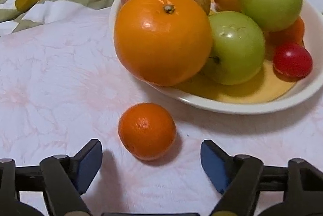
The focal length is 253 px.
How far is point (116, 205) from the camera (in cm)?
15.0
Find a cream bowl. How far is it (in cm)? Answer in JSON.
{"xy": [318, 66], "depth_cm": 16.9}
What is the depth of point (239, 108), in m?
0.146
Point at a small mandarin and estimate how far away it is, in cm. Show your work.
Location: (147, 131)
Endpoints: (136, 104), (159, 158)
Size in pixels = √((159 − 136)² + (158 − 104)²) = 59 px
True size ≈ 3.7 cm
Depth = focal length × true size ÷ size in pixels = 253 × 3.7 ÷ 59 = 15.9 cm
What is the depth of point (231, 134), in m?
0.173
